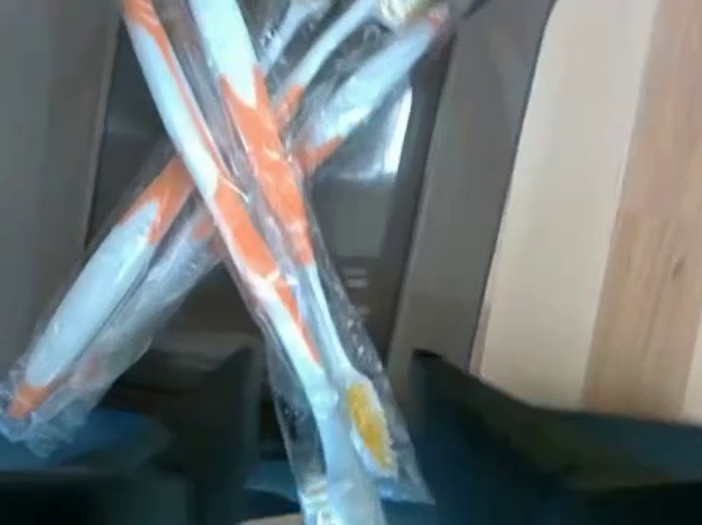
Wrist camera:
Wrist camera up/down from the tool axis toward the toothbrush near (x=290, y=25) = Up.
the toothbrush near (x=290, y=25) offset from gripper (L/R) = 9 mm left.
the toothbrush near (x=290, y=25) z-depth = 168 mm.
